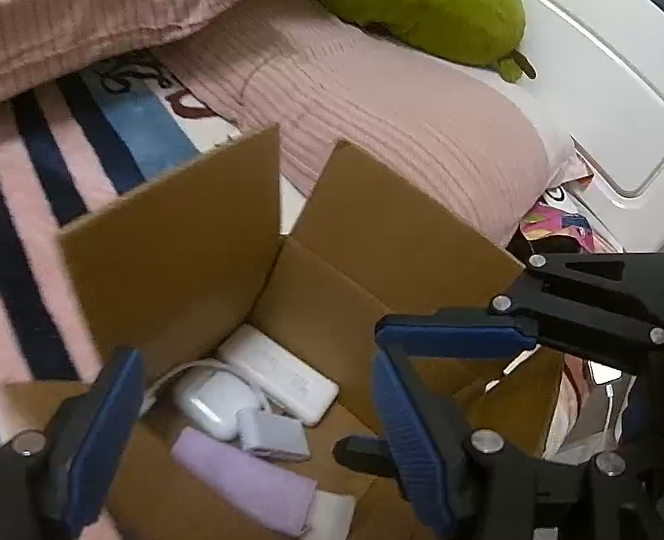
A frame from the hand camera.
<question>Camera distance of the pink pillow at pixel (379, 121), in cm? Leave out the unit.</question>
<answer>42.3</answer>
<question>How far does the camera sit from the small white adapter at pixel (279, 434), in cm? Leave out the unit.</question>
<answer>26.8</answer>
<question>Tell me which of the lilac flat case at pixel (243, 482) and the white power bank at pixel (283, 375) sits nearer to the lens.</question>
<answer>lilac flat case</answer>
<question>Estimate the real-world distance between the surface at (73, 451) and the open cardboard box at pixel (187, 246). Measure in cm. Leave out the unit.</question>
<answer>13.0</answer>
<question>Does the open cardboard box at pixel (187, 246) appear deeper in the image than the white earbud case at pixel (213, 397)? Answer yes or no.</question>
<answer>No</answer>
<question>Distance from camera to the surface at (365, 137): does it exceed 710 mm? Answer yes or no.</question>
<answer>No</answer>
